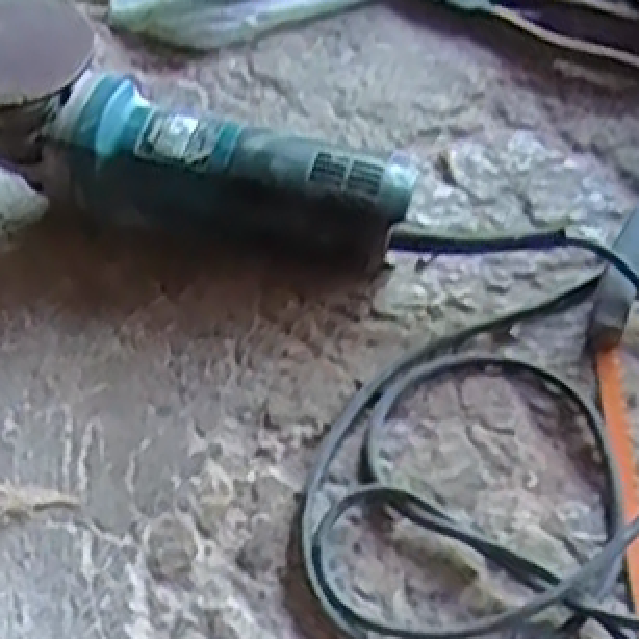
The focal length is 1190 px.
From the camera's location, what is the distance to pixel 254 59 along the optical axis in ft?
2.628

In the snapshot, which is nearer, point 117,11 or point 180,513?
point 180,513

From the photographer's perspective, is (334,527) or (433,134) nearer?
(334,527)

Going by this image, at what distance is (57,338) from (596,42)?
0.402 m

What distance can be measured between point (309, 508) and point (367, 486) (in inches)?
1.23

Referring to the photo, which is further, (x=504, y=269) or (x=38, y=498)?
(x=504, y=269)

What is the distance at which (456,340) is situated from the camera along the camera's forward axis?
66.0cm

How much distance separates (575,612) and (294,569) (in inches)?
5.20

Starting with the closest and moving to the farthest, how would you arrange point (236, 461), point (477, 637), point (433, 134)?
point (477, 637)
point (236, 461)
point (433, 134)

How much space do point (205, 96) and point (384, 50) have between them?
0.405ft

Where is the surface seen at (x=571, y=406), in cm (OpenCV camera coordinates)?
(13.2, 4.6, 63.4)

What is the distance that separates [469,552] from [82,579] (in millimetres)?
187

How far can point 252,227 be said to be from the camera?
0.662 m

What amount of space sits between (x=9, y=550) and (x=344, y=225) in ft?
0.811

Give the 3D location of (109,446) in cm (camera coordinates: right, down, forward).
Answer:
(-10.9, 6.6, 61.0)

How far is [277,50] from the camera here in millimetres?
807

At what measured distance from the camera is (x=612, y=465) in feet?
2.004

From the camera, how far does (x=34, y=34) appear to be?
25.41 inches

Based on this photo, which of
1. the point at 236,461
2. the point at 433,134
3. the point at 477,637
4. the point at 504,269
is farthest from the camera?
the point at 433,134

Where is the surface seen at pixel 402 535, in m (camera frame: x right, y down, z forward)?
(0.041, 0.106, 0.580)

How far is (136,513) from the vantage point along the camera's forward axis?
1.922 ft

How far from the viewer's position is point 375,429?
2.035ft

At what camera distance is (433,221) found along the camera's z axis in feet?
2.332
